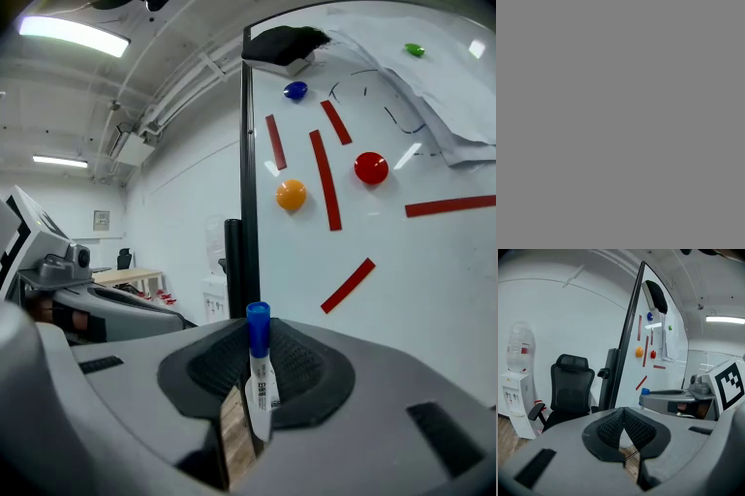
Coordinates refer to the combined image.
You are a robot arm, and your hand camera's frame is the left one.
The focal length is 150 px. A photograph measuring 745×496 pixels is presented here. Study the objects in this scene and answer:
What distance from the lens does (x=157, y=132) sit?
1692 mm

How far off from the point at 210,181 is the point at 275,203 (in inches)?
62.04

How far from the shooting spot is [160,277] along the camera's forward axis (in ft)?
7.164

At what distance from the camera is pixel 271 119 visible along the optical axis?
14.1 cm

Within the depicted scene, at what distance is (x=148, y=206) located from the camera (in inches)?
97.91

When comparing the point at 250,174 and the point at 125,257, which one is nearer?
the point at 250,174

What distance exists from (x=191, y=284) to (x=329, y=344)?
188.7 centimetres

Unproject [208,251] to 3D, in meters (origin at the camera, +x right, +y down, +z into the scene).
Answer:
(-0.325, 0.028, 1.196)

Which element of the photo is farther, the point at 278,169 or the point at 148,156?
the point at 148,156

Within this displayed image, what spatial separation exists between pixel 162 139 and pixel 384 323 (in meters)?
3.525

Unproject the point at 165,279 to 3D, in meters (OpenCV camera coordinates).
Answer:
(-1.317, 0.497, 2.150)

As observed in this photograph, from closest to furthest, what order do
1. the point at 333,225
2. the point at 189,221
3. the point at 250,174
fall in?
the point at 333,225 < the point at 250,174 < the point at 189,221

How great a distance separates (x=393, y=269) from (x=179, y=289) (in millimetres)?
2199

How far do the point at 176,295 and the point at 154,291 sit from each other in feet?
1.791

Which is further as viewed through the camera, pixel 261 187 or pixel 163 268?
pixel 163 268

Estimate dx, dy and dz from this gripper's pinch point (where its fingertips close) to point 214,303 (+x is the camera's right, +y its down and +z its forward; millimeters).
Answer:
(-279, 403, 1041)

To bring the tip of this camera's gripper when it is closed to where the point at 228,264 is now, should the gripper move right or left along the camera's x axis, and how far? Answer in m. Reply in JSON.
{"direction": "left", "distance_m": 0.025}

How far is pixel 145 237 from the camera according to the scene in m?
2.590

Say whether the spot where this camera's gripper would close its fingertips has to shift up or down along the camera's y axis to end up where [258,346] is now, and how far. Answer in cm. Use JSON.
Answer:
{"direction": "down", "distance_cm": 2.4}

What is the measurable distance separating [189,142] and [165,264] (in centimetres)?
183.6

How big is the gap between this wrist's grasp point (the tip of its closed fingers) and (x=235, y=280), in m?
0.064

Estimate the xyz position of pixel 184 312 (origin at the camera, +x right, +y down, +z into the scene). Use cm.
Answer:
(-90.6, 90.8, 190.5)

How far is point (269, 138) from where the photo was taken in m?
0.145

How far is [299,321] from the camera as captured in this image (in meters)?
0.137

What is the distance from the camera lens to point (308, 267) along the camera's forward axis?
13.1cm

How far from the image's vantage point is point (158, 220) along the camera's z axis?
7.315 ft

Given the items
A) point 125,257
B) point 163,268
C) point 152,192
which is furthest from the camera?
point 125,257
